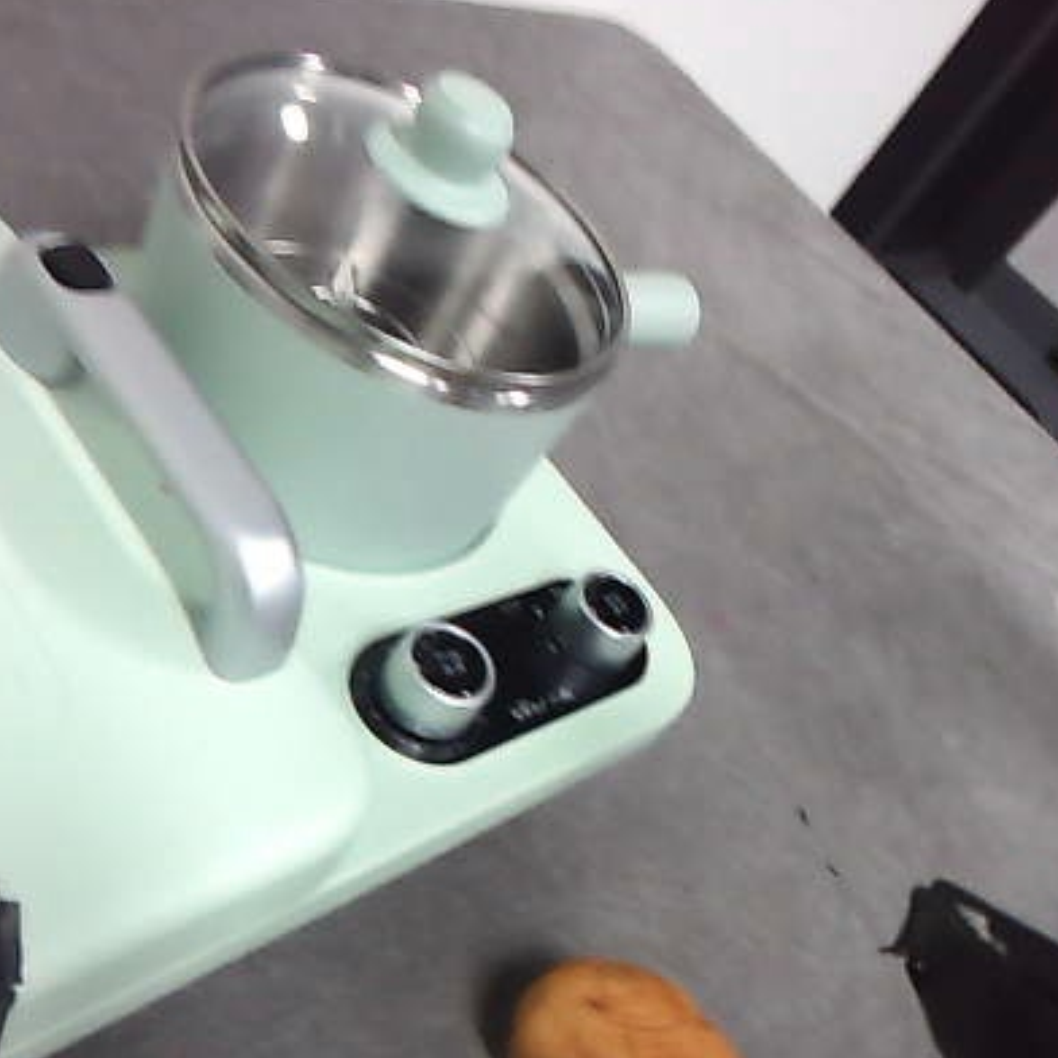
[INFO] breadth of the lid knob: 4.3 cm
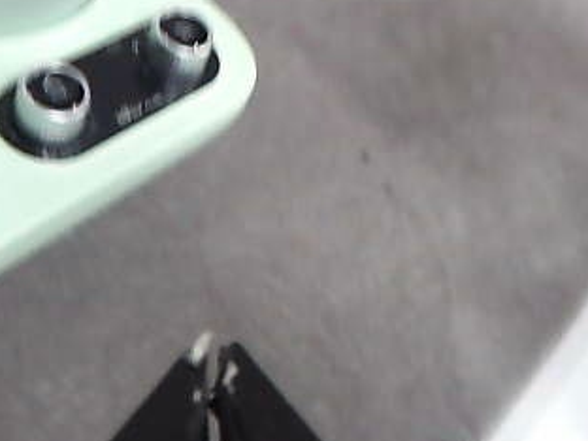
[INFO] breadth of the knob located at (51,93): 3.3 cm
